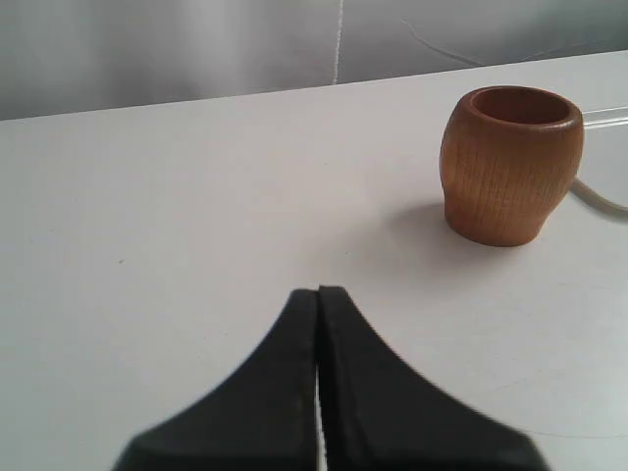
**Question:** Which would the camera see as farther away: the surface at x=357, y=252 or the surface at x=332, y=37?
**Answer:** the surface at x=332, y=37

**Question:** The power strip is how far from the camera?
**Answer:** I don't see any power strip in this image.

**Question:** Does this frame include the mortar? Write 1 for yes and 0 for no.
**Answer:** 1

